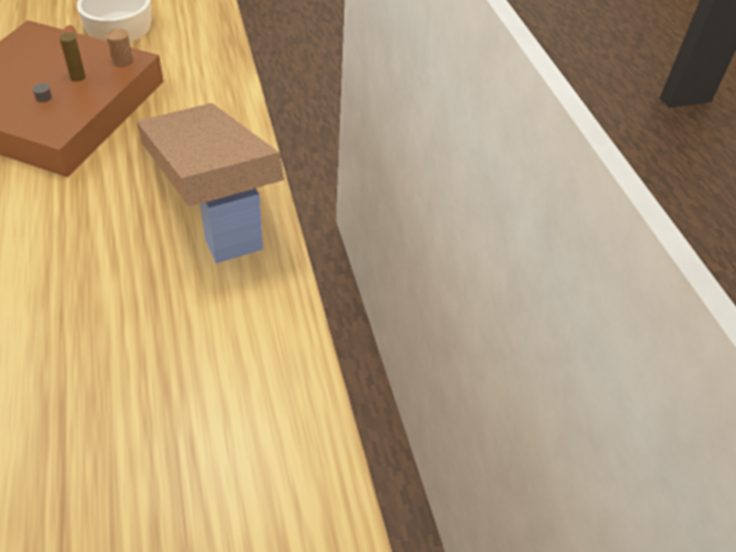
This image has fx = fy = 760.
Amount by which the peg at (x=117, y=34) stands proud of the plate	4 centimetres
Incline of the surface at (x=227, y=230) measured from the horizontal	90 degrees
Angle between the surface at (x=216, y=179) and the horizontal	67 degrees
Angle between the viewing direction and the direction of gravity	42 degrees
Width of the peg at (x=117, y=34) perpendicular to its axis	3 centimetres
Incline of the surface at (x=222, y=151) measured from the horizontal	23 degrees
